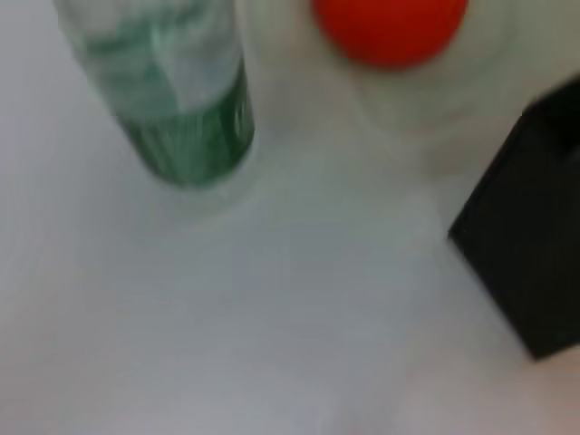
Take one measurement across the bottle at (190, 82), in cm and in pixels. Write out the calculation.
Actual size ≈ 5.8 cm
Edge pixels: (105, 97), (245, 74)
Size in the image = sqrt((245 - 105)^2 + (97 - 74)^2) = 142 px
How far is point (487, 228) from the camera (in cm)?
23.1
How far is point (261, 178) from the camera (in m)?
0.302
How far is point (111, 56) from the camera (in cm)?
19.1
